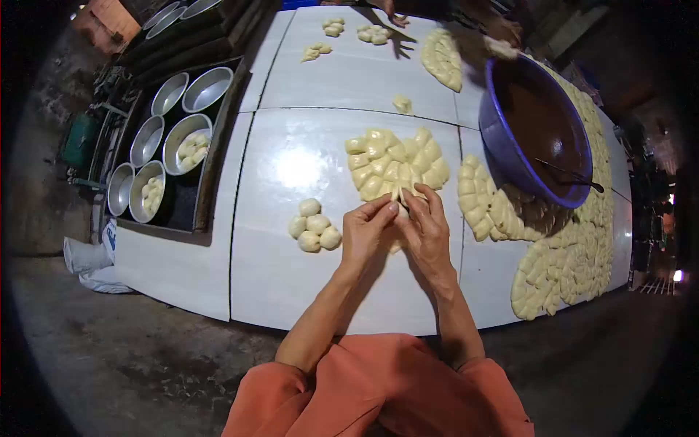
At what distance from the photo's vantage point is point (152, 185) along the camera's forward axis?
0.409 meters

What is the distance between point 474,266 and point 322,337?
14.06 inches

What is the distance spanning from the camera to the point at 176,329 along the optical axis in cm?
78.3

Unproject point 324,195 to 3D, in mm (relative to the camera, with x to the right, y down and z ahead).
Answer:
(-51, -49, 451)

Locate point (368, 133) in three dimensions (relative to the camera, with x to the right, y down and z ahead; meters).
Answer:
(0.040, -0.188, 0.459)

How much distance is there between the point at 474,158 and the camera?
0.456 m

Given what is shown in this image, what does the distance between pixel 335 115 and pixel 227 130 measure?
0.262 meters

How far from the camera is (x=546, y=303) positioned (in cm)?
43.0

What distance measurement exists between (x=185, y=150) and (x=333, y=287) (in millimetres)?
474

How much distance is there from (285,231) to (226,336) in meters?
0.843

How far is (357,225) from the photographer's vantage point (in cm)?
34.3

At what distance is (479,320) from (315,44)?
2.726 feet

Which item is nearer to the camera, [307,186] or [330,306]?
[330,306]

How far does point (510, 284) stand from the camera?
1.457 ft

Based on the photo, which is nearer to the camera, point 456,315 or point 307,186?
point 456,315

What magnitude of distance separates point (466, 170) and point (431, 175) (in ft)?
0.305

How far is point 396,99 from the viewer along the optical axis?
0.472 meters

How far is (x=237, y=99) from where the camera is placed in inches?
17.98

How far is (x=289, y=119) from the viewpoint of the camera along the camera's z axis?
1.537 ft

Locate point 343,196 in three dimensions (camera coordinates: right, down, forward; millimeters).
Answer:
(-12, -48, 454)
